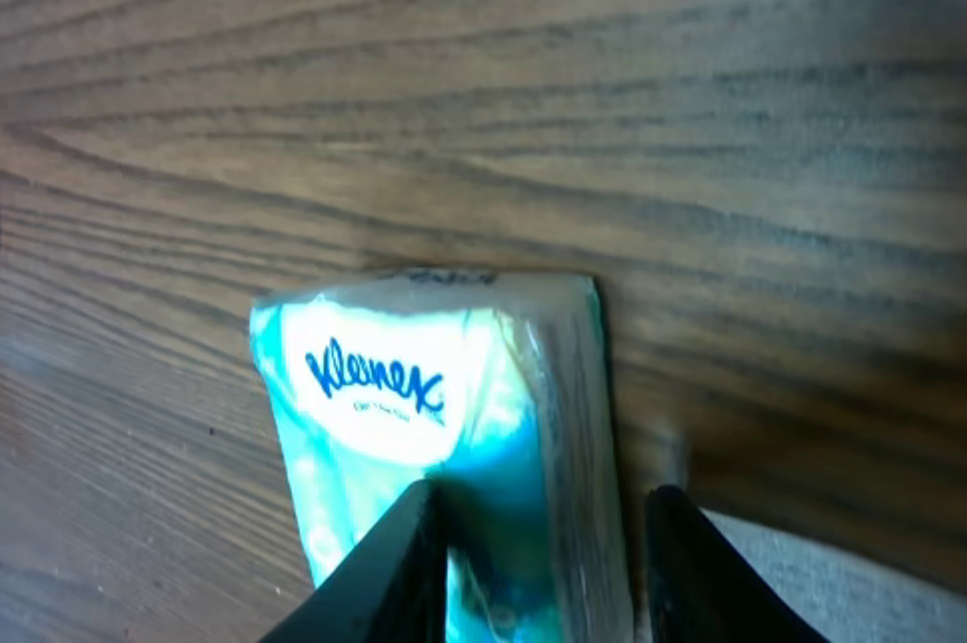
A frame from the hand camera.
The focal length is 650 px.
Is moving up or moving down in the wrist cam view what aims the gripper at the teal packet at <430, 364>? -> up
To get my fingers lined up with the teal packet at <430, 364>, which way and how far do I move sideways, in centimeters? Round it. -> left 2
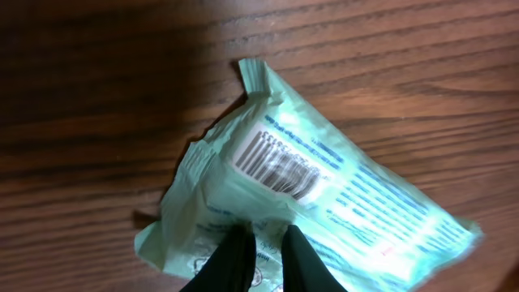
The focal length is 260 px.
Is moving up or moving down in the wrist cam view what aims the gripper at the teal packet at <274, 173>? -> up
